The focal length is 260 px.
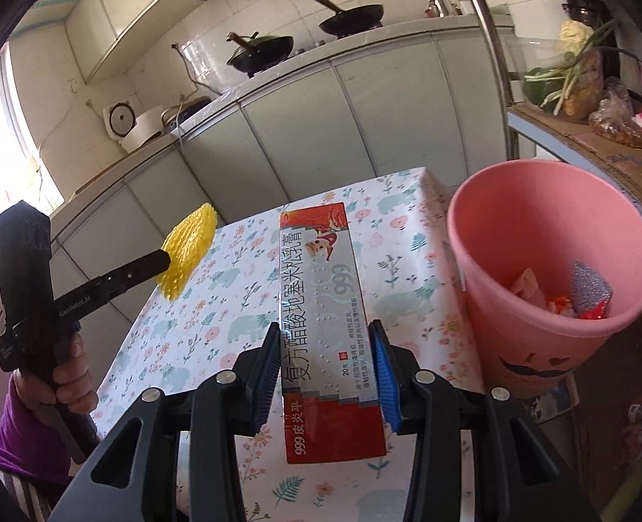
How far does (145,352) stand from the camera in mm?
313

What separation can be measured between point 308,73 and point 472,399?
101.4 cm

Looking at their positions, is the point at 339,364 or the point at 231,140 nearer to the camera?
the point at 339,364

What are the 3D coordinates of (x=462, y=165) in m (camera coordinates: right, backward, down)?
(0.594, -0.927, -0.401)

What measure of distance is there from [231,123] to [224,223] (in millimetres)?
514

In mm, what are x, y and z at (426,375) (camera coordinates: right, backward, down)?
(35, -76, 38)

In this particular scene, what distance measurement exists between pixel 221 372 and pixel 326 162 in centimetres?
103.1

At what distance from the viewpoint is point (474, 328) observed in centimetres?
22.1

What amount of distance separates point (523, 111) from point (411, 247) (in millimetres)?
404

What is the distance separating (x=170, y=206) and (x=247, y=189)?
1.179 feet

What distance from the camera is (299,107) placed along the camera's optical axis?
86.3cm

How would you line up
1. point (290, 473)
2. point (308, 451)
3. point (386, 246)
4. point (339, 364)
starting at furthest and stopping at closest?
point (386, 246)
point (290, 473)
point (339, 364)
point (308, 451)

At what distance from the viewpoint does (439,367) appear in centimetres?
15.0

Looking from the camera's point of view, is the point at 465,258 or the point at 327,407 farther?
the point at 465,258

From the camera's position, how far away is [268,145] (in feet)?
3.210

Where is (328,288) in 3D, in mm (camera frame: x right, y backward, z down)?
(4, -123, 13)

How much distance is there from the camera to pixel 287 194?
112.8cm

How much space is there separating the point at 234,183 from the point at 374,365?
1164 millimetres

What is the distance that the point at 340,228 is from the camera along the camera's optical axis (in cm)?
14.2

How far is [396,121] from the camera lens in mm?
855

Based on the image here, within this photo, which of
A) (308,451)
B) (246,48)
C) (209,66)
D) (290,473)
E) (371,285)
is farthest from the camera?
(209,66)

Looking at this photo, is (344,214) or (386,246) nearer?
(344,214)

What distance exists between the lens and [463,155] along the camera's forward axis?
89.4 centimetres
